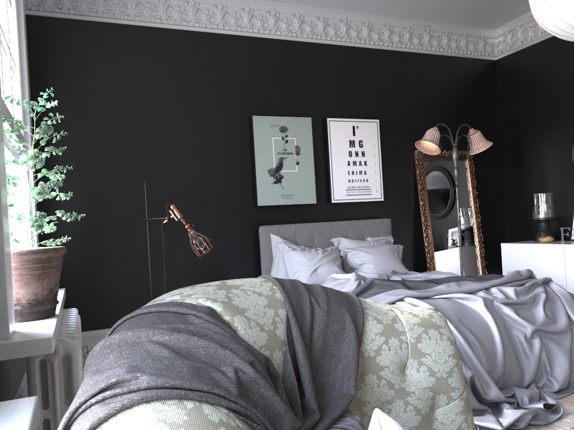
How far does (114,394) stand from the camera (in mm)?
817

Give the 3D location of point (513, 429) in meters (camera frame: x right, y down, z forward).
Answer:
(1.35, 1.22, 2.97)

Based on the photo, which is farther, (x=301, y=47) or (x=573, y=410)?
(x=301, y=47)

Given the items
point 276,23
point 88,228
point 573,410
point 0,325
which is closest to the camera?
point 0,325

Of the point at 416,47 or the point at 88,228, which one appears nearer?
the point at 88,228

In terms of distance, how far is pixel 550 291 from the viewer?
398 centimetres

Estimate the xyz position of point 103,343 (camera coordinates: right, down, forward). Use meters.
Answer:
(-0.39, 0.25, 1.06)

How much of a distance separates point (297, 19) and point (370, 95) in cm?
133

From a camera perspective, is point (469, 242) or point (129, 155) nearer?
point (129, 155)

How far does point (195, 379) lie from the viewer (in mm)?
910

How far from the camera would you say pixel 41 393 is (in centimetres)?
241

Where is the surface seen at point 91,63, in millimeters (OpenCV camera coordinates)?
(-2025, -1670, 5138)

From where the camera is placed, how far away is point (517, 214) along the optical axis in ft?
23.2

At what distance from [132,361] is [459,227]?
5729 millimetres

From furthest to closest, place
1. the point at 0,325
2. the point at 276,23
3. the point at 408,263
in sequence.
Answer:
the point at 408,263
the point at 276,23
the point at 0,325

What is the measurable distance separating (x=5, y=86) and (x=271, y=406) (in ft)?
8.37

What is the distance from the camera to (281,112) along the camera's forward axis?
19.5 ft

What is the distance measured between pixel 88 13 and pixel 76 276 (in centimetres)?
270

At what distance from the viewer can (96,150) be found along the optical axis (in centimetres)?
514

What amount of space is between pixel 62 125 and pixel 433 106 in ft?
15.4

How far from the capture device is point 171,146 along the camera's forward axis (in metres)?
5.44

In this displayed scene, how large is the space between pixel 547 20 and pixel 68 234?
4.48 meters

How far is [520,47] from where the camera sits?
22.4 feet
